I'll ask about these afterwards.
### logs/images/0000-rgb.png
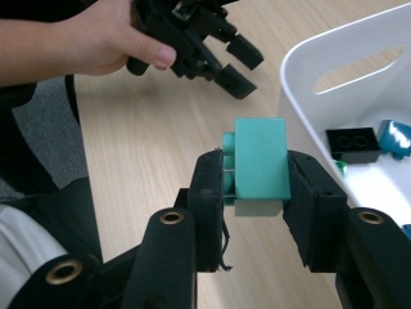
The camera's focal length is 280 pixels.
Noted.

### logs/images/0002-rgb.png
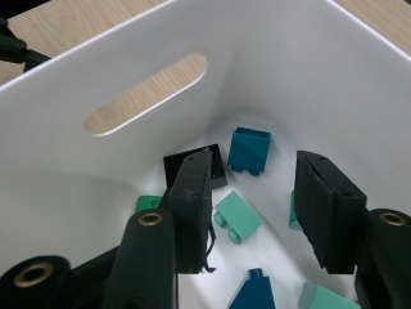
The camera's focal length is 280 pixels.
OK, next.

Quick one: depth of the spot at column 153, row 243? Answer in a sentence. I'd say 6.2 centimetres.
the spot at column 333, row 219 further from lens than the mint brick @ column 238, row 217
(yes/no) no
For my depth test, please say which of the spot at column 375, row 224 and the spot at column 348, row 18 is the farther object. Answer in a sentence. I'd go with the spot at column 348, row 18.
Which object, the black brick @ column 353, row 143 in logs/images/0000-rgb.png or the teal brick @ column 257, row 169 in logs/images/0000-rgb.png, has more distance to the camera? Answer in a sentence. My answer is the black brick.
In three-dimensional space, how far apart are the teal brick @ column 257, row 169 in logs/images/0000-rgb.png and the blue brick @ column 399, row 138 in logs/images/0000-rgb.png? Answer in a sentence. They're about 23.9 centimetres apart.
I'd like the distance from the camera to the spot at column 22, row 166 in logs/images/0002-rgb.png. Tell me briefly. About 14.6 centimetres.
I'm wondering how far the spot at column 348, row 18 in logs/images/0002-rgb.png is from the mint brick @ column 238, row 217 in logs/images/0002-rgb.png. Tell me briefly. approx 14.7 centimetres
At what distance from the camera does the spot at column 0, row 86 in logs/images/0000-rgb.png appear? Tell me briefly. Roughly 31.4 centimetres.
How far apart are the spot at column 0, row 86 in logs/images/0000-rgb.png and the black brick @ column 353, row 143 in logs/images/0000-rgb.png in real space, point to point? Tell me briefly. Best guess: 37.2 centimetres.
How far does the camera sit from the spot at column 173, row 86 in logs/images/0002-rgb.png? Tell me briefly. Approximately 29.7 centimetres.
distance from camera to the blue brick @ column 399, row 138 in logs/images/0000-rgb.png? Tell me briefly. Roughly 25.9 centimetres.
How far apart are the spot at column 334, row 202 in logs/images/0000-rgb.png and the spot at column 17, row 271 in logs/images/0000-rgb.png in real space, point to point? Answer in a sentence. It's about 32.2 centimetres.
